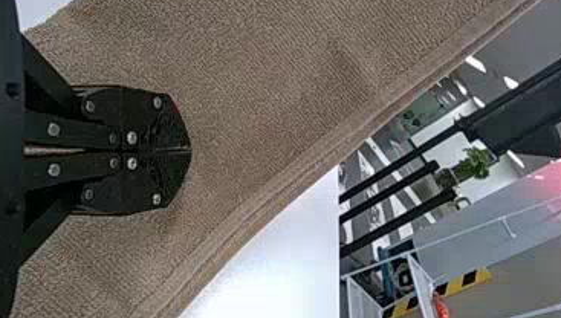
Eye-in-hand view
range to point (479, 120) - 1710 mm.
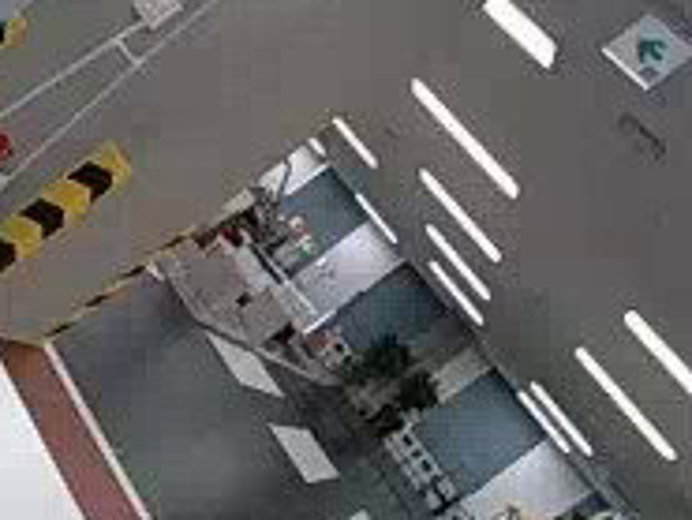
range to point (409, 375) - 13453 mm.
